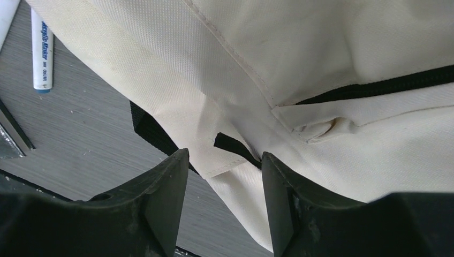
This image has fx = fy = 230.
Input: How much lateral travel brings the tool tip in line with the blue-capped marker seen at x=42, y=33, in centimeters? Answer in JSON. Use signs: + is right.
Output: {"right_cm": -13.9}
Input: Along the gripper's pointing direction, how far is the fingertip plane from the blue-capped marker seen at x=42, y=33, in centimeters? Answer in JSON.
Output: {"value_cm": 8.4}
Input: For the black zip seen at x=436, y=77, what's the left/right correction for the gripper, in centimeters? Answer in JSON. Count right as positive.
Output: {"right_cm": 9.9}
